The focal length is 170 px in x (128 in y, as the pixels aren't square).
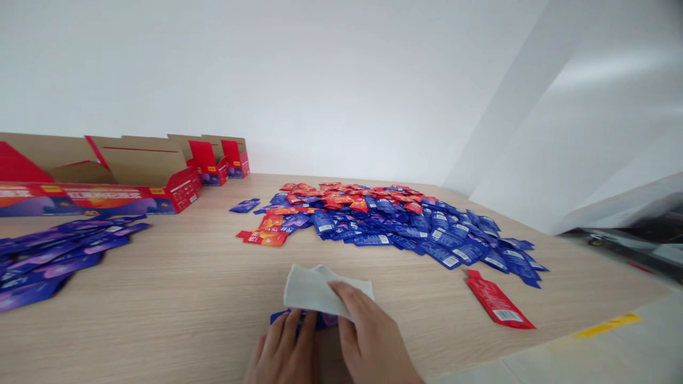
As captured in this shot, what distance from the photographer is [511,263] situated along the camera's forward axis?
17.98 inches

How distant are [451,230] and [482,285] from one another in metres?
0.230

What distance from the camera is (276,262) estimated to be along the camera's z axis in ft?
1.258

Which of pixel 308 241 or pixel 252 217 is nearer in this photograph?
pixel 308 241

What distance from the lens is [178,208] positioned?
549 mm

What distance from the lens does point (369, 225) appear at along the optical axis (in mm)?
540

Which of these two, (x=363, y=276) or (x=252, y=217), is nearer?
(x=363, y=276)

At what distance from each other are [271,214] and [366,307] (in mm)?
453

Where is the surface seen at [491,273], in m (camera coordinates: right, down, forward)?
(0.388, 0.274, 0.422)

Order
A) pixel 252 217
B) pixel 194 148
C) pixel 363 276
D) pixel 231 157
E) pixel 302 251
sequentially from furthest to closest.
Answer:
pixel 231 157
pixel 194 148
pixel 252 217
pixel 302 251
pixel 363 276

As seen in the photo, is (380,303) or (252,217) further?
(252,217)

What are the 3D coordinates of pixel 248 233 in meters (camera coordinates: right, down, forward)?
(-0.257, 0.156, 0.473)

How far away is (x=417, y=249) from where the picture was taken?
1.592 ft

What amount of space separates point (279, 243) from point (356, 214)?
27.1 cm

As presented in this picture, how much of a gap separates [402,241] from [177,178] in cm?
76.0

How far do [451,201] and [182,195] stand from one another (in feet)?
4.404

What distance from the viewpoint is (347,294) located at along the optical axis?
238 millimetres

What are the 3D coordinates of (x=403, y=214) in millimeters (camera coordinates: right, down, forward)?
(238, 108, 614)

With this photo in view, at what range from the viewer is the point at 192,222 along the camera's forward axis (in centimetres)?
50.6

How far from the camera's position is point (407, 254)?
0.464 m

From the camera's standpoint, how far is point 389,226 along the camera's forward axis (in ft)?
1.781

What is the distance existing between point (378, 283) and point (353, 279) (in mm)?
55

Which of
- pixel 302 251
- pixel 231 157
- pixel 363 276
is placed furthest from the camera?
pixel 231 157
